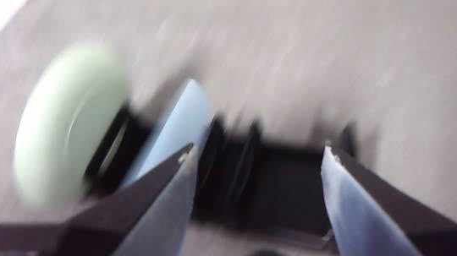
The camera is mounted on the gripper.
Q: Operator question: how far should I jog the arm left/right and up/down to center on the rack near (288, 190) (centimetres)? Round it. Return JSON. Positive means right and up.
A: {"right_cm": 3, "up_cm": -21}
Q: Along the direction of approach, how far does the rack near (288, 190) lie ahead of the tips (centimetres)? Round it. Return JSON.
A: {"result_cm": 26}
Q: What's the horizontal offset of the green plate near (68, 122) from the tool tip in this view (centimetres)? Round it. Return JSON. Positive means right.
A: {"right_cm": -20}
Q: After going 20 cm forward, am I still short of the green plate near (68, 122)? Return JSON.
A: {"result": true}
